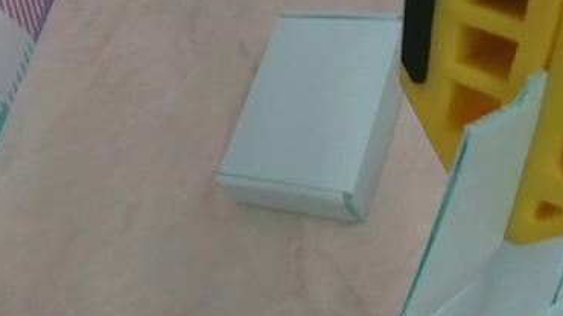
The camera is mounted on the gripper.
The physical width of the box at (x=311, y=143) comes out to 11 centimetres.
